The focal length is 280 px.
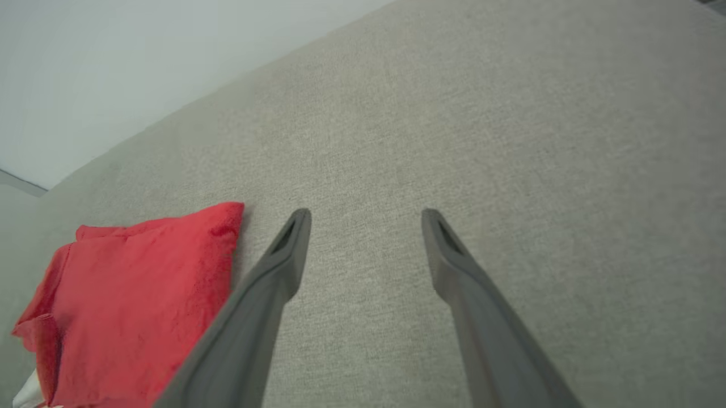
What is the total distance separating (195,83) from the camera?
60.9cm

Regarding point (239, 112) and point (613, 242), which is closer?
point (613, 242)

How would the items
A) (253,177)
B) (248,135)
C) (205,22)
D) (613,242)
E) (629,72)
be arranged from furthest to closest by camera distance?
(205,22) > (248,135) > (253,177) > (629,72) > (613,242)

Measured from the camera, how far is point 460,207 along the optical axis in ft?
0.587

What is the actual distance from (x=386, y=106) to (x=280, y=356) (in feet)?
0.692

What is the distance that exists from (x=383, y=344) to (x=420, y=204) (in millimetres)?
91

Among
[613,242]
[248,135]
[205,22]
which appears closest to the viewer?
[613,242]

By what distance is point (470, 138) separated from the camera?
0.655ft

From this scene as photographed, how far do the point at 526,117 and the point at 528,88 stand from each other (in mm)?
30

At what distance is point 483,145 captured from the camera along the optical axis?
19.3 centimetres

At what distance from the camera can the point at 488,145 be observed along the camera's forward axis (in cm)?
19.2

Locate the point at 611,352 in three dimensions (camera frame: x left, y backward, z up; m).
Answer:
(-0.119, -0.125, -0.073)

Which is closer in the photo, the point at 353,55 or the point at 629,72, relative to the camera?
the point at 629,72

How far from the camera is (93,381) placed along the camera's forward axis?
0.191 m

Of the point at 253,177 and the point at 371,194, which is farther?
the point at 253,177

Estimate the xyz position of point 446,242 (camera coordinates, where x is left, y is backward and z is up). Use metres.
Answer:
(-0.027, -0.088, -0.014)

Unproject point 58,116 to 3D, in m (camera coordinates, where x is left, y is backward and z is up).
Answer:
(0.743, -0.639, 0.205)

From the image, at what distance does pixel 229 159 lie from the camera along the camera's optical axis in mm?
292

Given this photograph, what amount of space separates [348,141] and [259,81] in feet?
0.716

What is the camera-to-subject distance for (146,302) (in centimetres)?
20.4

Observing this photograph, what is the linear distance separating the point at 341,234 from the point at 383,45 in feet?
0.733

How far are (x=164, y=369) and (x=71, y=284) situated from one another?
14.6 centimetres

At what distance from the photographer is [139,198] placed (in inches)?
12.97
